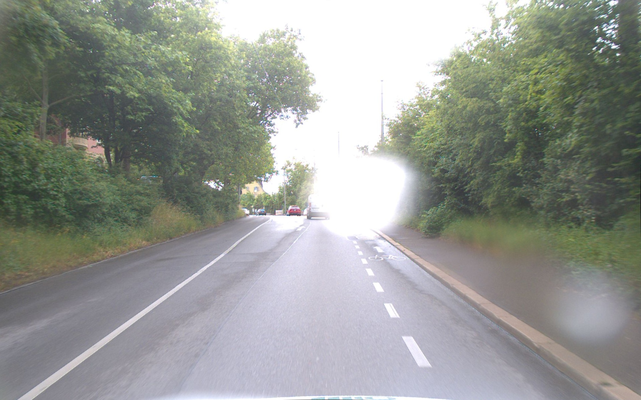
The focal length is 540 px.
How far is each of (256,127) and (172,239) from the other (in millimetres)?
18143

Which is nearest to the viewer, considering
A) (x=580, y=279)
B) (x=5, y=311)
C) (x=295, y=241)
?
(x=580, y=279)

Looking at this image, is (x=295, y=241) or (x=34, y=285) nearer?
(x=34, y=285)

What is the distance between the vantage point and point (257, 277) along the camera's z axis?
10684 millimetres

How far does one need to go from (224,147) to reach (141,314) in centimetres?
2583

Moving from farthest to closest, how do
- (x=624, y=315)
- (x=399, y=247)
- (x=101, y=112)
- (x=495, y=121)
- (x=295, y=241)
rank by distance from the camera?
(x=101, y=112) > (x=295, y=241) > (x=399, y=247) > (x=495, y=121) > (x=624, y=315)

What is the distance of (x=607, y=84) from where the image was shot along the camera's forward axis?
873 centimetres

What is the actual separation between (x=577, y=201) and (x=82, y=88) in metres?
19.6

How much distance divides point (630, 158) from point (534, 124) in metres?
3.54

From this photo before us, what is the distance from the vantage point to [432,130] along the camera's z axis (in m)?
21.9

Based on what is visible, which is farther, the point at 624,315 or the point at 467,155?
the point at 467,155

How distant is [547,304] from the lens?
7.26 m

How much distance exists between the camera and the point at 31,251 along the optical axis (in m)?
12.5

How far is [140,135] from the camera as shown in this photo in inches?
1008

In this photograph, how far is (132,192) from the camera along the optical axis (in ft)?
64.3

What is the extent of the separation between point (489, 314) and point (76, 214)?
41.4 ft

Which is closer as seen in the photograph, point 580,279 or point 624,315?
point 624,315

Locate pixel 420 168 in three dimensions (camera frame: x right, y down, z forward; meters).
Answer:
(4.33, -1.22, 24.72)

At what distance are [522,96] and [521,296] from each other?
5.43m

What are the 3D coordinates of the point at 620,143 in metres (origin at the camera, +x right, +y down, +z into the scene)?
(4.56, -0.78, 8.35)

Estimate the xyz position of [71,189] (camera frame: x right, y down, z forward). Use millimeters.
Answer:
(-7346, -213, 15602)

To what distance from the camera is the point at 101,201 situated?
15.8 m

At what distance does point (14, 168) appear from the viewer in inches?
484
